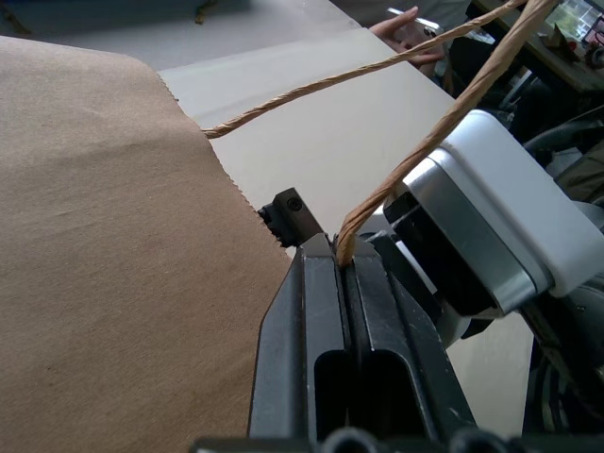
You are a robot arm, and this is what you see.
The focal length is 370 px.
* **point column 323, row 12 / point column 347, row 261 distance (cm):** 58.9
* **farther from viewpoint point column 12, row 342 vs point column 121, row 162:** point column 121, row 162
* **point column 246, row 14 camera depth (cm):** 44.4
